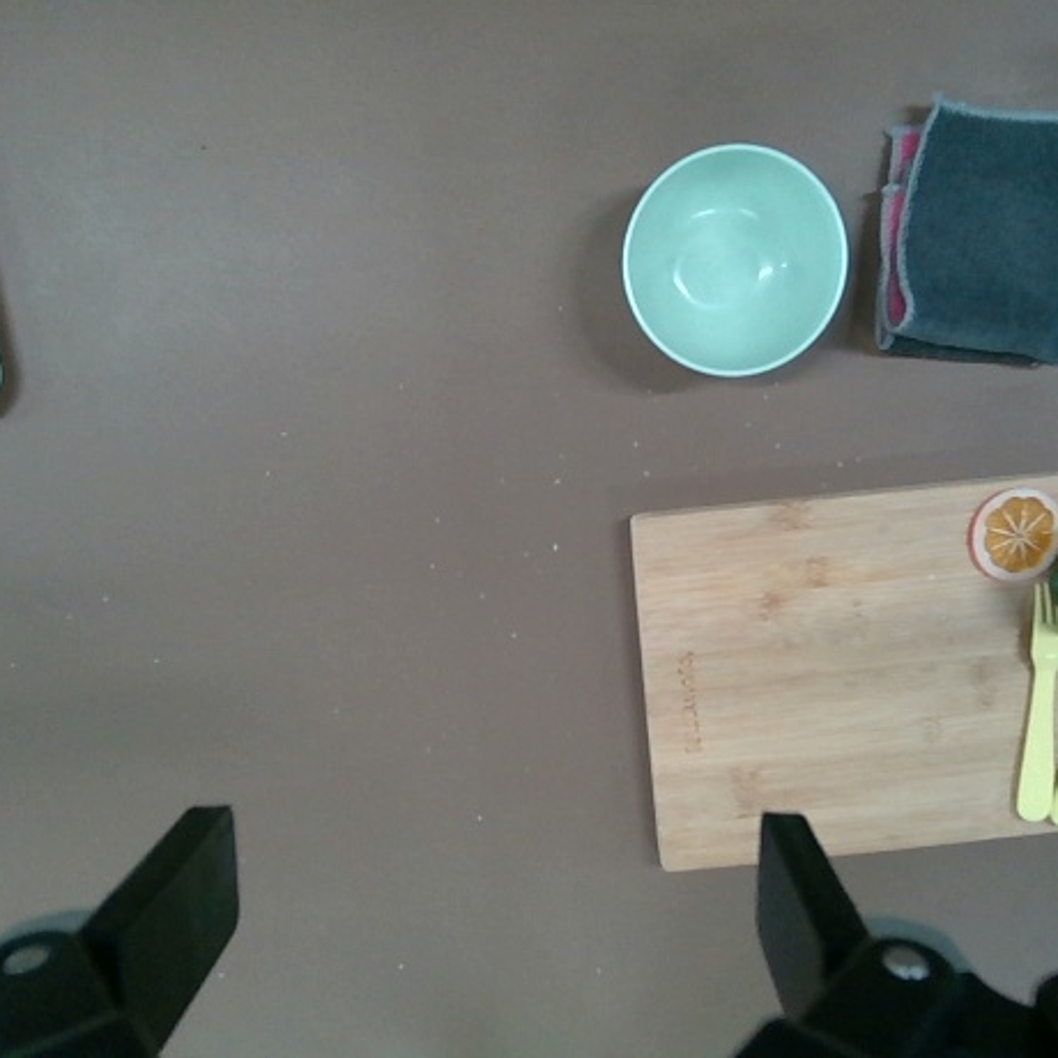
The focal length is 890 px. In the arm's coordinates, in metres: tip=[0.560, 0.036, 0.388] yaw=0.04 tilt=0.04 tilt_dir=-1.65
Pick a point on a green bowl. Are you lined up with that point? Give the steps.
Green bowl: at (734, 263)
Spot straight below the gripper: (543, 508)
Error right in the picture ≈ 0.111 m
Error up in the picture ≈ 0.143 m
Picture right, in the arm's axes = (cos(yaw), sin(yaw)) = (cos(0.04), sin(0.04)) = (0.999, 0.040)
Picture up, in the arm's axes = (-sin(yaw), cos(yaw)) = (-0.040, 0.999)
Move = error right × picture right + error up × picture up = 0.111 × (0.999, 0.040) + 0.143 × (-0.040, 0.999) = (0.105, 0.147) m
Target = tip + move = (0.560, 0.036) + (0.105, 0.147) = (0.665, 0.183) m
Length of the move = √(0.105² + 0.147²) = 0.181 m
Lined up (within 0.02 m)? 0.181 ≥ 0.02, so no
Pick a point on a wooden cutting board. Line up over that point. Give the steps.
Wooden cutting board: at (838, 665)
Spot straight below the gripper: (543, 508)
Error right in the picture ≈ 0.182 m
Error up in the picture ≈ -0.098 m
Picture right, in the arm's axes = (cos(yaw), sin(yaw)) = (cos(0.04), sin(0.04)) = (0.999, 0.040)
Picture up, in the arm's axes = (-sin(yaw), cos(yaw)) = (-0.040, 0.999)
Move = error right × picture right + error up × picture up = 0.182 × (0.999, 0.040) + (-0.098) × (-0.040, 0.999) = (0.186, -0.091) m
Target = tip + move = (0.560, 0.036) + (0.186, -0.091) = (0.746, -0.055) m
Length of the move = √(0.186² + (-0.091)²) = 0.207 m
Lined up to begin with (within 0.02 m)? 0.207 ≥ 0.02, so no
